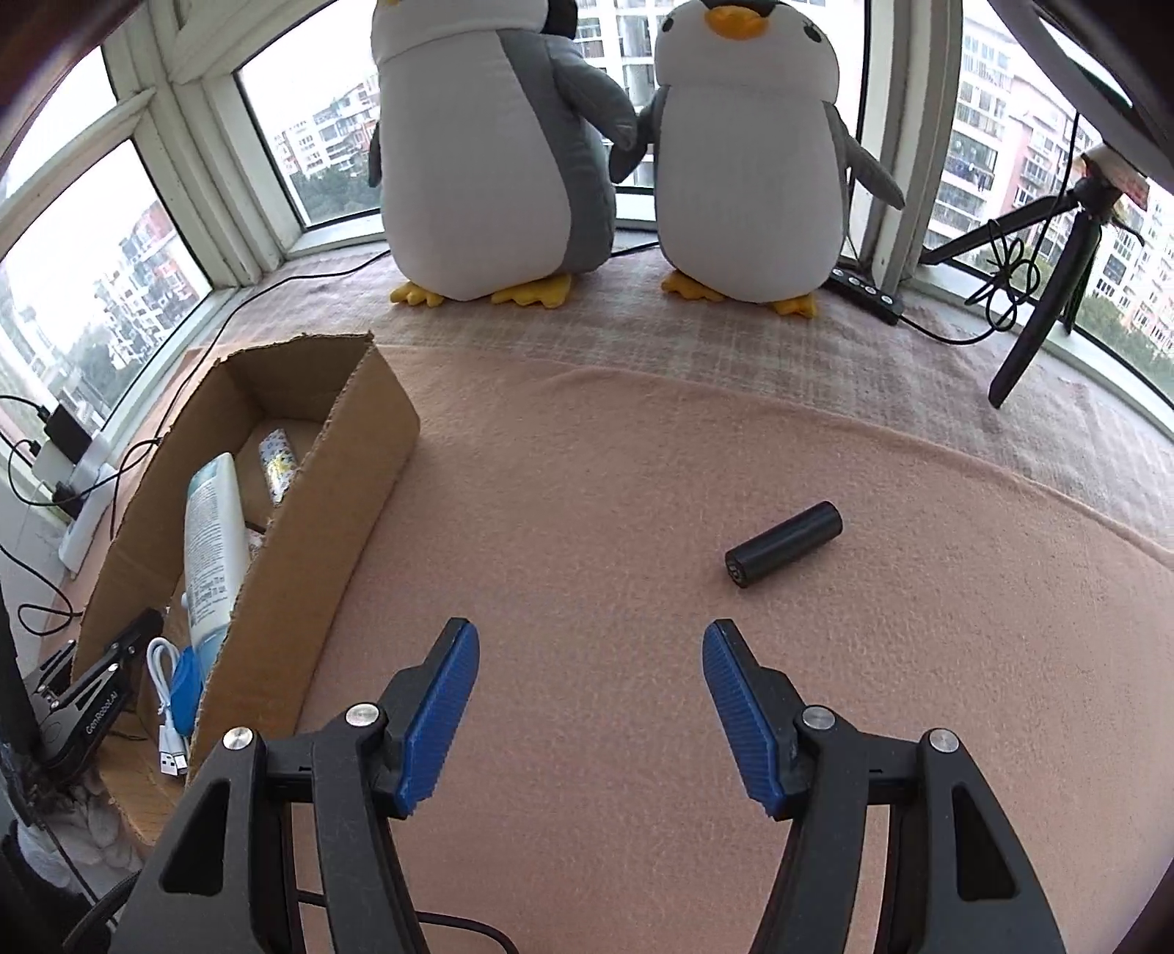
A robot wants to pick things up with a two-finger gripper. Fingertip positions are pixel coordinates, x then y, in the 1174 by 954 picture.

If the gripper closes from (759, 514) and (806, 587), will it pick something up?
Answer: Yes

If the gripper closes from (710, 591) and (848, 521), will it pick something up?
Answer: Yes

